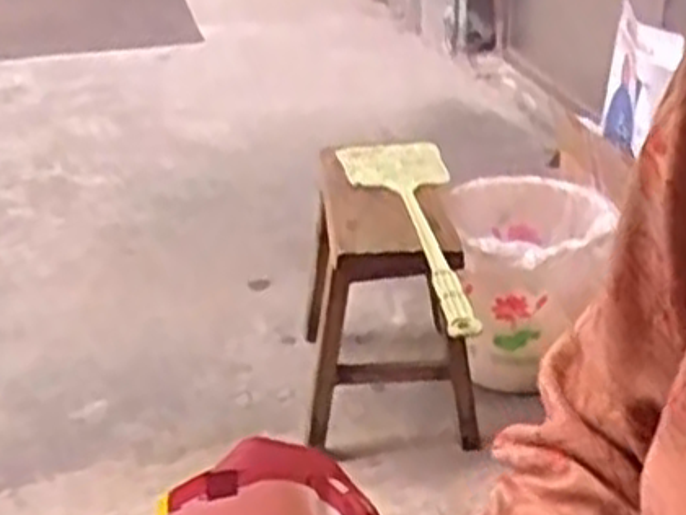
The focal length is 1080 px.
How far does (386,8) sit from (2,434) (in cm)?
143.2

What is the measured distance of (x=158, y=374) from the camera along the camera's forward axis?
142.4cm

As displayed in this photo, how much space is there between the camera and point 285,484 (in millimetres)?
821

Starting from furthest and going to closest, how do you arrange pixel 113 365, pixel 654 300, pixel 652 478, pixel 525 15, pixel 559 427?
pixel 525 15, pixel 113 365, pixel 559 427, pixel 654 300, pixel 652 478

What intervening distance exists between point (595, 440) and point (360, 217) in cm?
84.1

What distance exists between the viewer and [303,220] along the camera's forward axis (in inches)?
70.69

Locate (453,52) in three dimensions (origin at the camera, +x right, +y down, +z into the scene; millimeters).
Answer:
(236, -435, 2308)

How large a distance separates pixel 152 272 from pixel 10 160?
0.450 metres

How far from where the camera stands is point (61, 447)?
1.318 m

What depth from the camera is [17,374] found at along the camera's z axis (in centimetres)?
144.8

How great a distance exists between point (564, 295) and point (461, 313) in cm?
33.4

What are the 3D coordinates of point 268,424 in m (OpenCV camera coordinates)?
(-0.095, 0.212, 1.367)

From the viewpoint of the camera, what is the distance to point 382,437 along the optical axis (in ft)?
4.341

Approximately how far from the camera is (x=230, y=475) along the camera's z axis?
31.07 inches

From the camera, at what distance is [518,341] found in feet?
4.352

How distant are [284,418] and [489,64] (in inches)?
45.45

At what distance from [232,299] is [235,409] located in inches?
9.80

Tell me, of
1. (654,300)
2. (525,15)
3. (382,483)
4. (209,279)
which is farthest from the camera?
(525,15)

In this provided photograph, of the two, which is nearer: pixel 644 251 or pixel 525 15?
pixel 644 251

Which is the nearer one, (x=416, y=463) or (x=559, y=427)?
(x=559, y=427)

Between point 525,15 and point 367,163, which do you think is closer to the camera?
point 367,163

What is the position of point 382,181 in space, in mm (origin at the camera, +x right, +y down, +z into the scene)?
(46, -89, 1270)

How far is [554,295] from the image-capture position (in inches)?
50.66
